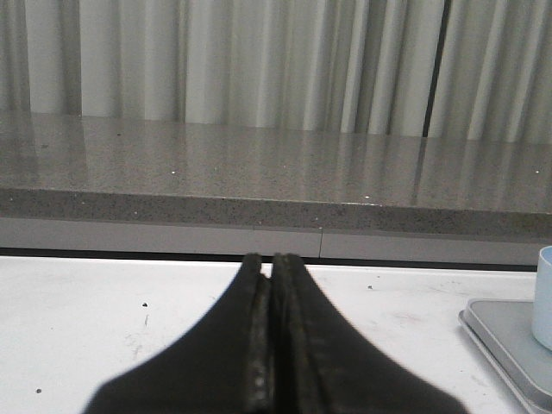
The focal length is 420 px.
<question>i need the depth for the surface at <441, 392>
Report lengths in cm. Number only.</question>
<answer>6.0</answer>
<question>Which would the camera see as farther away: the surface at <8, 44> or the surface at <203, 329>?</question>
<answer>surface at <8, 44></answer>
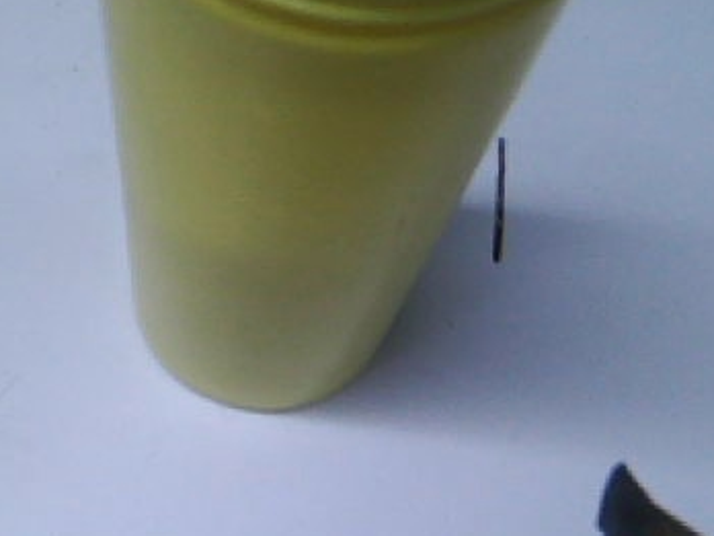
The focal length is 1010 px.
<question>i need the depth for the surface at <347, 189>
Report lengths in cm. Number only.</question>
<answer>14.1</answer>
<question>Which would the camera see as farther away: the surface at <323, 528> or the surface at <550, 130>?</question>
<answer>surface at <550, 130></answer>
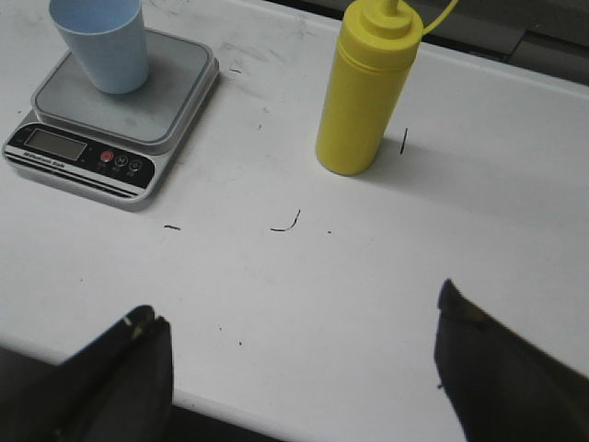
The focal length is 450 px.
<question>i need the depth for the surface at <144, 412>
Report lengths in cm. Number only.</question>
<answer>9.9</answer>
<question>Which would the camera see as farther away: the surface at <90, 319> or the surface at <428, 118>?</question>
<answer>surface at <428, 118></answer>
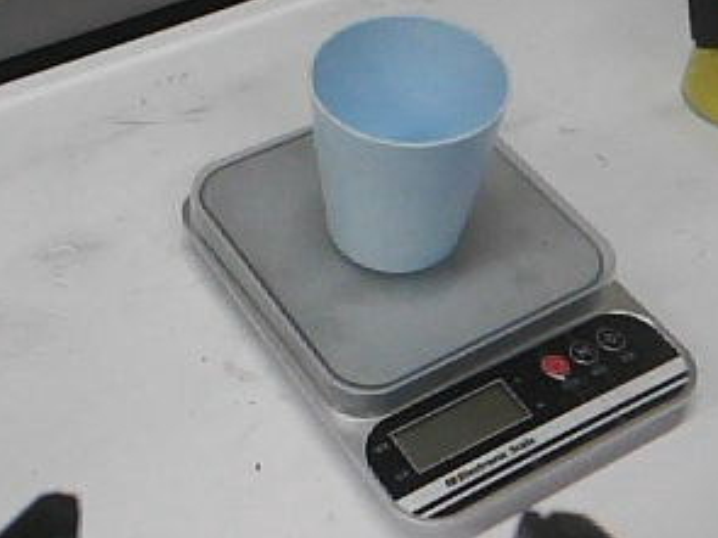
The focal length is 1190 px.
<question>i need the depth for the surface at <208, 227>
Report lengths in cm. Number only.</question>
<answer>51.2</answer>
<question>Which would the camera see as farther away: the surface at <655, 349> or the surface at <660, 64>?</question>
<answer>surface at <660, 64></answer>
